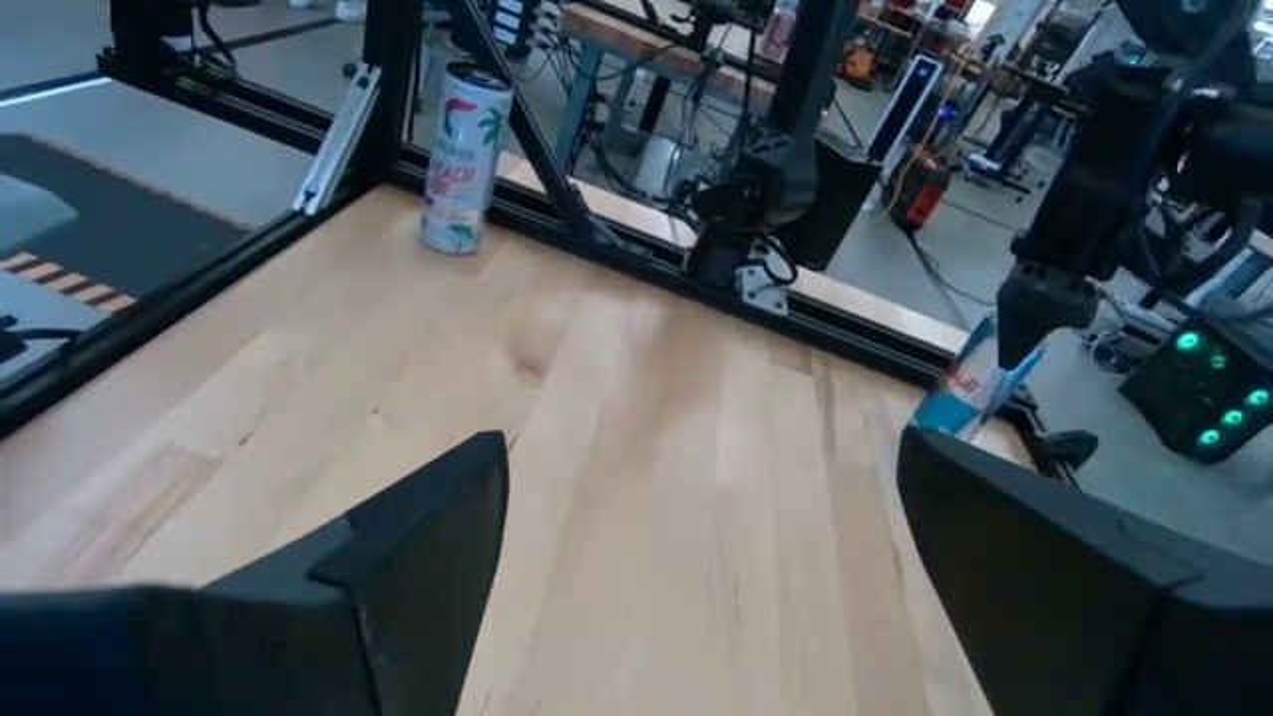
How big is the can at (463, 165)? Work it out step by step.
True size ≈ 15.3 cm
Edge pixels: (447, 251), (481, 71)
Size in pixels = √((481 − 447)² + (251 − 71)²) = 183 px
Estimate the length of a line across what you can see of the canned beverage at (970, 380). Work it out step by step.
True size ≈ 5.1 cm
Edge pixels: (950, 366), (1001, 403)
Size in pixels = √((1001 − 950)² + (403 − 366)²) = 63 px
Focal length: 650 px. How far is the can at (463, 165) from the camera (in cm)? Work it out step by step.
Distance from the camera = focal length × true size / size in pixels = 650 × 15.3 / 183 = 54.3 cm
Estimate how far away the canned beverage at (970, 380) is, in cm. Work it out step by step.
Distance from the camera = focal length × true size / size in pixels = 650 × 5.1 / 63 = 52.6 cm
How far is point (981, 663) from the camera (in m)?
0.085
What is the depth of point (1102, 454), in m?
2.622
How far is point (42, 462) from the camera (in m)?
0.314
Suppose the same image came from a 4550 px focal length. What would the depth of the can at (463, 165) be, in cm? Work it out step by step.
Distance from the camera = focal length × true size / size in pixels = 4550 × 15.3 / 183 = 380.4 cm
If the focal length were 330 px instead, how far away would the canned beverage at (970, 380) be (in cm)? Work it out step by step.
Distance from the camera = focal length × true size / size in pixels = 330 × 5.1 / 63 = 26.7 cm
